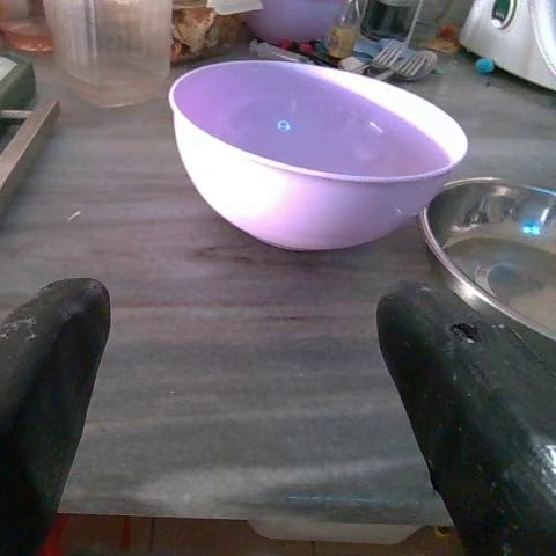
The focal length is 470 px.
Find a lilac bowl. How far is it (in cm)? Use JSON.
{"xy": [313, 156], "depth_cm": 27.2}
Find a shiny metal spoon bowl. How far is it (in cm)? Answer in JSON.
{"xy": [504, 240], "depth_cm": 24.6}
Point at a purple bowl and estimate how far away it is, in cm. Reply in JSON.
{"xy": [298, 20], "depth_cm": 49.1}
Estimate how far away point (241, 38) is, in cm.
50.7
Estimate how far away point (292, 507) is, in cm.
14.8
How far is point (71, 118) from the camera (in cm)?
33.1
